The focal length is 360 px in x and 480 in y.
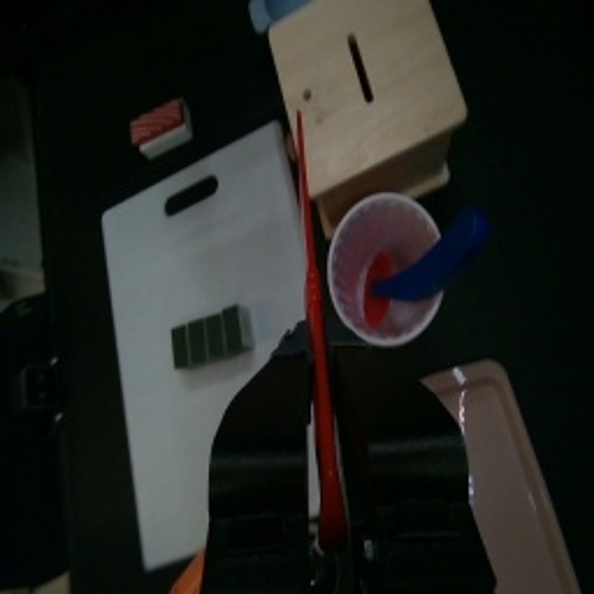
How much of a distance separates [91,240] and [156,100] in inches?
7.00

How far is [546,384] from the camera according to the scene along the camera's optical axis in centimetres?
37.2

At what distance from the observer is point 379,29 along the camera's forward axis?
1.124 ft

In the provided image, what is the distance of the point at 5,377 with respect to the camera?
506 millimetres

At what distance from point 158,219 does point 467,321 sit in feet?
1.322

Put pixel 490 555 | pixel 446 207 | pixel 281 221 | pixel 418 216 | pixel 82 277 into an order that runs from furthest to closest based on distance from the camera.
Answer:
pixel 82 277, pixel 281 221, pixel 446 207, pixel 490 555, pixel 418 216

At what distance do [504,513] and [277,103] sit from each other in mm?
445

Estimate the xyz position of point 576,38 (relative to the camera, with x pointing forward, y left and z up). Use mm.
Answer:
(413, -318, 223)

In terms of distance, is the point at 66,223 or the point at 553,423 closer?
the point at 553,423

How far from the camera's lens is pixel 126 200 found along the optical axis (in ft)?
1.680

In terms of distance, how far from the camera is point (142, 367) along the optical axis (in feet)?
1.547

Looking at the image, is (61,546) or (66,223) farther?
(66,223)

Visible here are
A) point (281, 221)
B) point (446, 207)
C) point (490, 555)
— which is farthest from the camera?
point (281, 221)

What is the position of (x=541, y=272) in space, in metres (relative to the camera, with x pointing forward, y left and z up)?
(0.387, -0.261, 0.020)

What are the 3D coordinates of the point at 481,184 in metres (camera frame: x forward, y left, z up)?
(0.413, -0.208, 0.097)

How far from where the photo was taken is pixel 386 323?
36.0cm

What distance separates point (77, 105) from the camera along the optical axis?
557 mm

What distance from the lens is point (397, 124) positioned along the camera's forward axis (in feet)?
1.075

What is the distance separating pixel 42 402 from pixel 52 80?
38.2cm

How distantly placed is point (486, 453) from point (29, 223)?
0.702m

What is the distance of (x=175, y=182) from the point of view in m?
0.499

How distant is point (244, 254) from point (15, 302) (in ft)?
1.166

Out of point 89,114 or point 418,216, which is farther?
point 89,114
